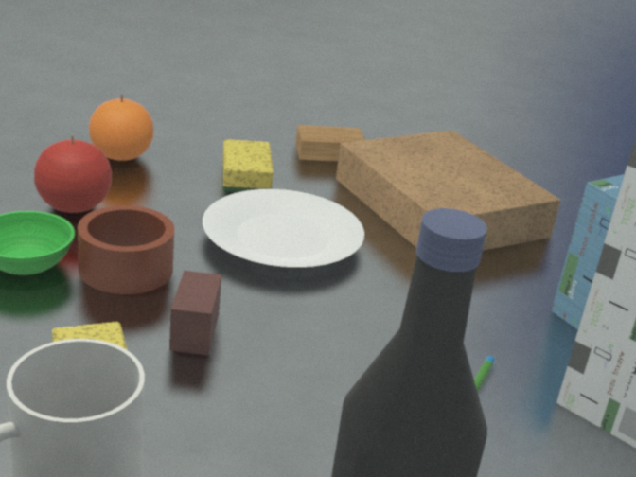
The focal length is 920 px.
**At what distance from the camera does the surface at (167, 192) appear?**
108.8 cm or so.

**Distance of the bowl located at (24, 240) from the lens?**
Approximately 93.8 cm.

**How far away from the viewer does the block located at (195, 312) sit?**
The block located at (195, 312) sits about 79.7 cm away.

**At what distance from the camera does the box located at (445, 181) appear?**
I'd say 108.0 cm.

